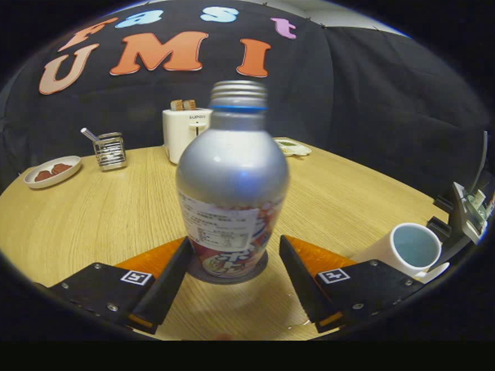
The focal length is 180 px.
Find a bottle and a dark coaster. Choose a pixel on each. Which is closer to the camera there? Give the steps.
Bottle: pixel (231, 192), depth: about 8.5 cm
Dark coaster: pixel (259, 270), depth: about 15.9 cm
Depths: 8.5 < 15.9
Answer: bottle
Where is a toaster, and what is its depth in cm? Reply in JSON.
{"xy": [183, 130], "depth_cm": 37.1}
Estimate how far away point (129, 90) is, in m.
0.493
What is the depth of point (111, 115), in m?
0.517
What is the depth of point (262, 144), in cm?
9.1
